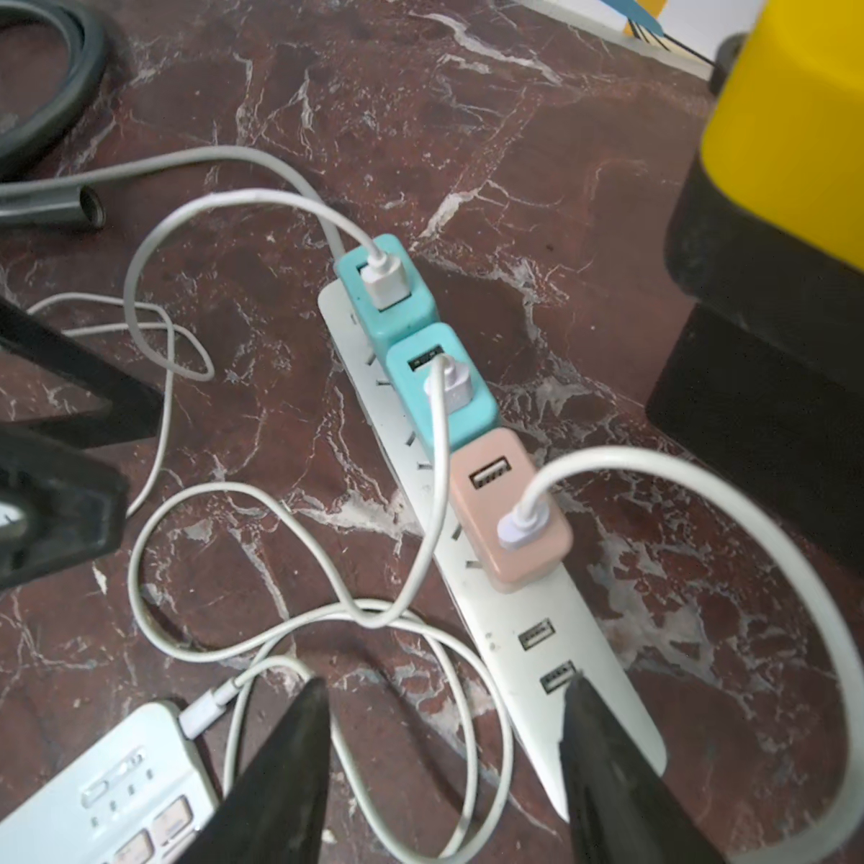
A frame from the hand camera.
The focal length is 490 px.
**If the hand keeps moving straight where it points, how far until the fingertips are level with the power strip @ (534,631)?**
60 mm ahead.

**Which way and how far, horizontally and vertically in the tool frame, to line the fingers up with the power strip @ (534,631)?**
To center the power strip @ (534,631) on the tool axis, the gripper moves 31 mm to the right and 49 mm down.

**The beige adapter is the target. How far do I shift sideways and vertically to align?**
The offset is 13 mm to the right and 12 mm up.

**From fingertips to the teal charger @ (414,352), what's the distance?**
101 mm from the fingertips.

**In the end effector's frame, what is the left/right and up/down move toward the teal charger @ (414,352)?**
The in-plane displacement from the gripper axis to the teal charger @ (414,352) amounts to 11 mm to the left and 35 mm up.

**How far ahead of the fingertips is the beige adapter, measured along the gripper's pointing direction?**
64 mm more.

